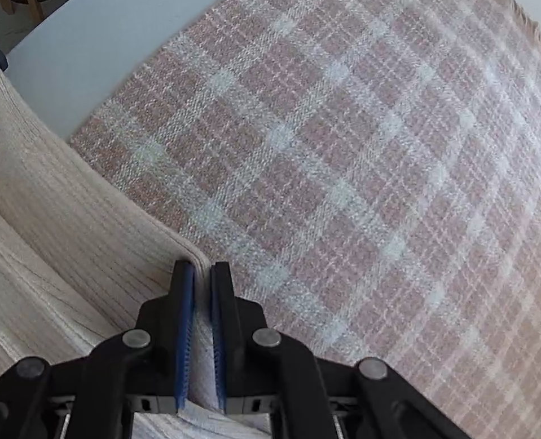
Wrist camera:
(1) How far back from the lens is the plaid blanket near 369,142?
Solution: 6.8 inches
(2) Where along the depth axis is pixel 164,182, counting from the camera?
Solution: 5.9 inches
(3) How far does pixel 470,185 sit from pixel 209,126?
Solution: 6.1 inches
